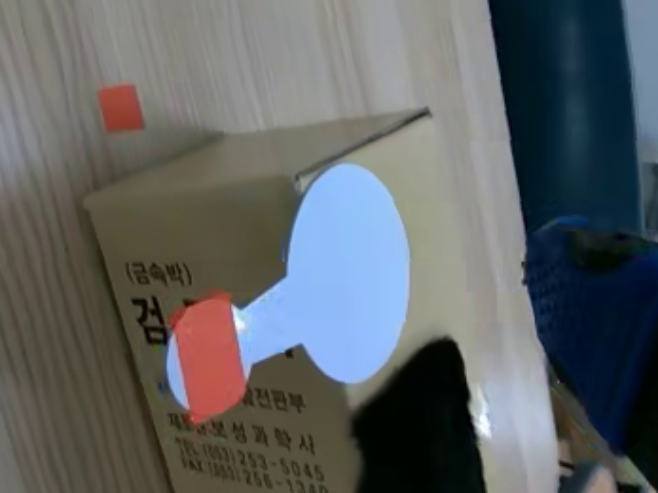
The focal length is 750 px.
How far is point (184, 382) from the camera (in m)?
0.179
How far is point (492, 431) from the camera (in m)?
0.563
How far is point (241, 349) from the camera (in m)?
0.194
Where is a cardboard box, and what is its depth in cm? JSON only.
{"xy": [198, 226], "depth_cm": 24.6}
